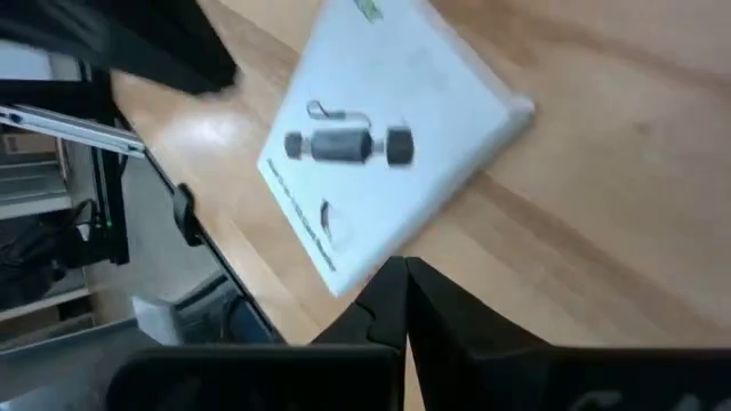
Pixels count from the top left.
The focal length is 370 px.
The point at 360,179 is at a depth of 5.8 inches.
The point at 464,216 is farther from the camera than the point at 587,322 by 0.9 inches.
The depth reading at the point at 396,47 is 4.7 inches.
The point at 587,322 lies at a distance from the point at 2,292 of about 26.9 inches.
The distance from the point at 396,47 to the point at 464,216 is 2.5 inches.
